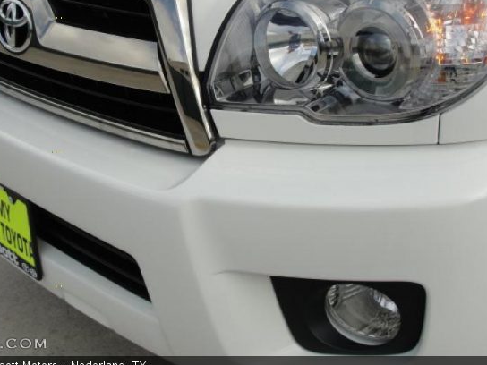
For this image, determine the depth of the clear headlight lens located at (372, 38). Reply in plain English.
Somewhere near 1.63 m.

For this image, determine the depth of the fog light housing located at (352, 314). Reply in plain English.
Somewhere near 1.71 m.

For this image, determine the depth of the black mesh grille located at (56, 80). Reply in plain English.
Somewhere near 1.91 m.

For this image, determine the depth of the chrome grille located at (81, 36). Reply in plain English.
Somewhere near 1.84 m.

